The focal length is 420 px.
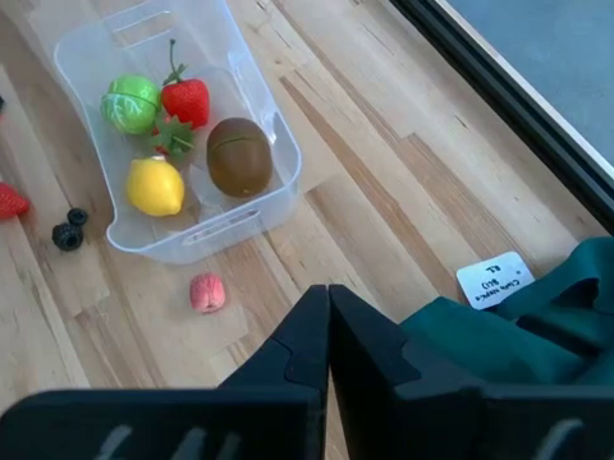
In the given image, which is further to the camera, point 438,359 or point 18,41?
point 18,41

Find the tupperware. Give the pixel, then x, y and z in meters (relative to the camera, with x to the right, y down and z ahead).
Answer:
(85,51), at (-0.216, -0.173, 0.393)

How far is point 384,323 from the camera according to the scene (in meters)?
0.082

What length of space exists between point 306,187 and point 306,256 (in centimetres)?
6.3

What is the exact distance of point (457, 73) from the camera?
0.403 meters

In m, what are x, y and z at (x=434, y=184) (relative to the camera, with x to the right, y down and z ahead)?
(0.110, -0.039, 0.366)

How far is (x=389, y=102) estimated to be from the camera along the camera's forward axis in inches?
15.53

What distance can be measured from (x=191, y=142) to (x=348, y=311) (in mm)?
330

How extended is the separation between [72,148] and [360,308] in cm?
38.9

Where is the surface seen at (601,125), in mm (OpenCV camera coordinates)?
(916, -324, 1326)

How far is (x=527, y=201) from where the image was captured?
360 mm

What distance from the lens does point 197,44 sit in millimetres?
422

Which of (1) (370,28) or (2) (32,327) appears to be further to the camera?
(1) (370,28)

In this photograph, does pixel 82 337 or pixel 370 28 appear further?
pixel 370 28

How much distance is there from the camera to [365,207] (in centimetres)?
36.0

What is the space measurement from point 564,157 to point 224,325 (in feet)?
1.039

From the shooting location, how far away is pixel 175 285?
1.116ft

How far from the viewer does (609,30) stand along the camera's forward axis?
1447 mm
